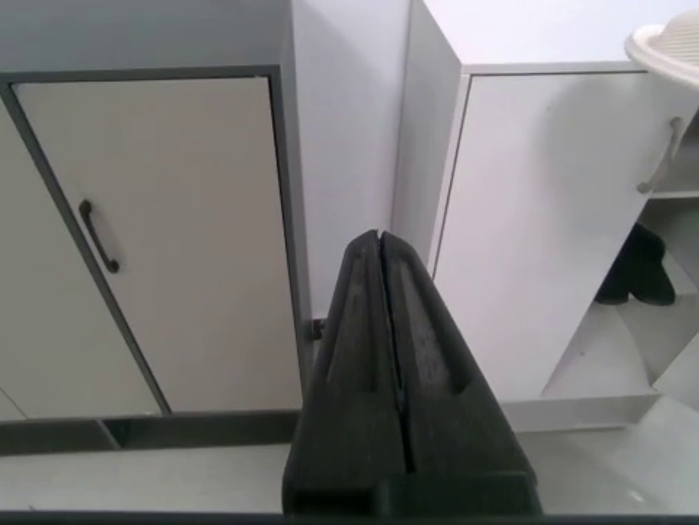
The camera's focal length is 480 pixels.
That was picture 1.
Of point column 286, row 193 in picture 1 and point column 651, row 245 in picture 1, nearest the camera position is point column 286, row 193 in picture 1.
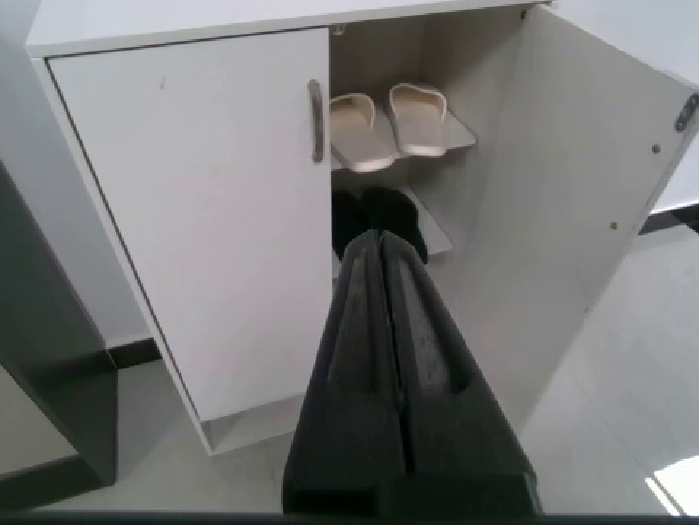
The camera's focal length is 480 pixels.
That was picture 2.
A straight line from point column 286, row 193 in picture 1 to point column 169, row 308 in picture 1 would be 25.8 cm long.
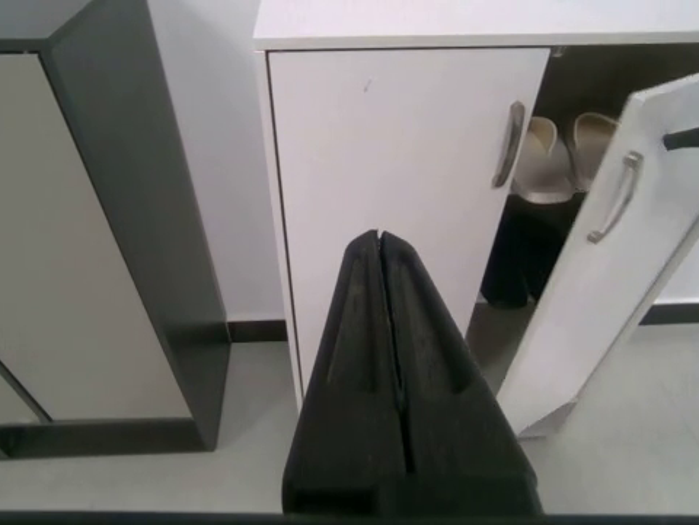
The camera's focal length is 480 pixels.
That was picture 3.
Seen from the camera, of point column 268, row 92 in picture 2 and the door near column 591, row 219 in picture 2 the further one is the door near column 591, row 219 in picture 2.
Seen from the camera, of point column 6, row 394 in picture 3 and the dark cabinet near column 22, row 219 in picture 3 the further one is point column 6, row 394 in picture 3.
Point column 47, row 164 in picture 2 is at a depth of 71.4 cm.
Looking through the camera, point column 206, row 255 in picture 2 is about 56.4 cm away.
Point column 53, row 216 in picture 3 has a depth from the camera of 49.1 cm.
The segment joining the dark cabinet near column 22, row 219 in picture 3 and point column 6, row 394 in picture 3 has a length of 40.3 cm.
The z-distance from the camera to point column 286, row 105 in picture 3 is 41.8 cm.
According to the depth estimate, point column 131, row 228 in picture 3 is 55.4 cm from the camera.
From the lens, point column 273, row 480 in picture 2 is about 89.6 cm away.
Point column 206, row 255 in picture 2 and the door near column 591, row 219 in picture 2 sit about 43.6 cm from each other.
